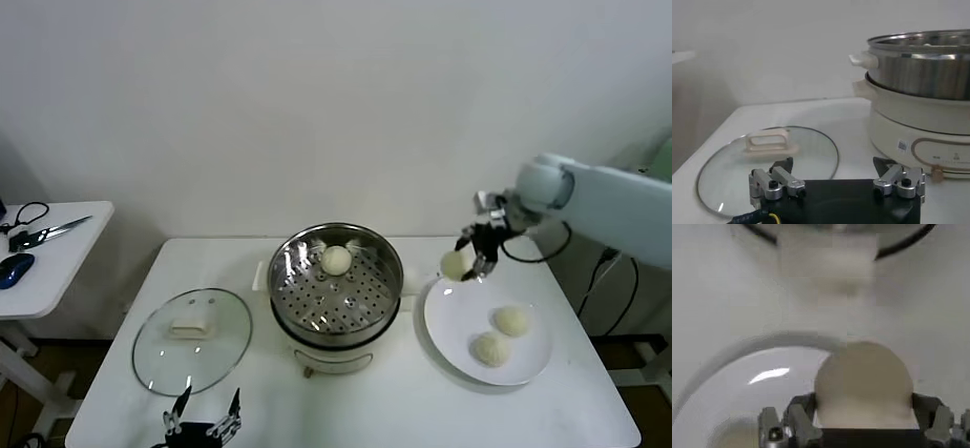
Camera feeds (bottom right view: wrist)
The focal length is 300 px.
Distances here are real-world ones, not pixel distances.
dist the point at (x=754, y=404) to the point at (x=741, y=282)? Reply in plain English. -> Approximately 18.5 cm.
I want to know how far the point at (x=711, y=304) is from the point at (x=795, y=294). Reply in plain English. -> Approximately 12.5 cm.
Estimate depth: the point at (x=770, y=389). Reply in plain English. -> 44.5 cm.
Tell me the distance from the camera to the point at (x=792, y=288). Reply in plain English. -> 47.9 cm from the camera.
